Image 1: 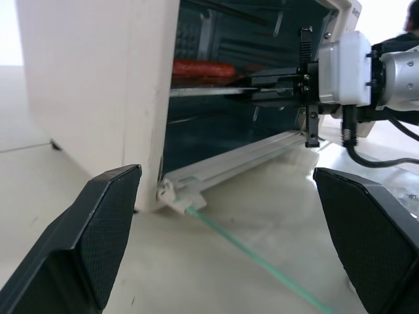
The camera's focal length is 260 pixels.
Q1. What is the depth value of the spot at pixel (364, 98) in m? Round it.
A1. About 0.20 meters.

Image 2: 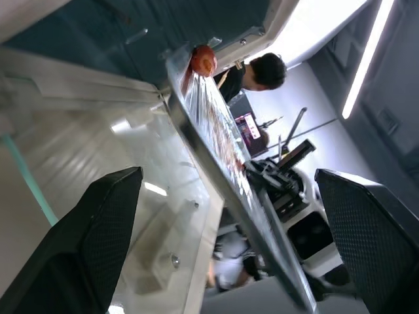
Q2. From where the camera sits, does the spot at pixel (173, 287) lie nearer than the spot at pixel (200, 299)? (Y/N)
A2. Y.

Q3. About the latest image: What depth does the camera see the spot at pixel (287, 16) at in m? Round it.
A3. About 0.31 meters.

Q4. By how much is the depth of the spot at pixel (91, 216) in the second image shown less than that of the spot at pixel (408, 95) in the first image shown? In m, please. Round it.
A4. 0.14 meters.

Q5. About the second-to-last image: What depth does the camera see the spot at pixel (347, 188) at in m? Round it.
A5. About 0.08 meters.

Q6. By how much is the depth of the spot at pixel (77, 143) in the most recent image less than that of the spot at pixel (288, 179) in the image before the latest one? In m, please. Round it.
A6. 0.12 meters.

